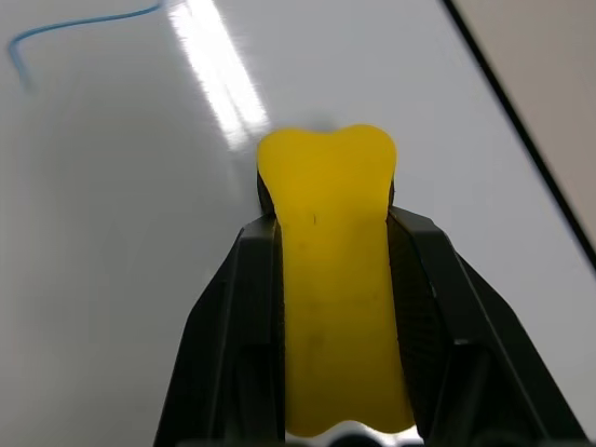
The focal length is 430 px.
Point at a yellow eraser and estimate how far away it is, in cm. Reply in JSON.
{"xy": [333, 284], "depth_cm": 8.5}
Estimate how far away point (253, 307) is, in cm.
6.5
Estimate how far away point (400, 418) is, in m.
0.08
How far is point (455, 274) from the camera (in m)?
0.07
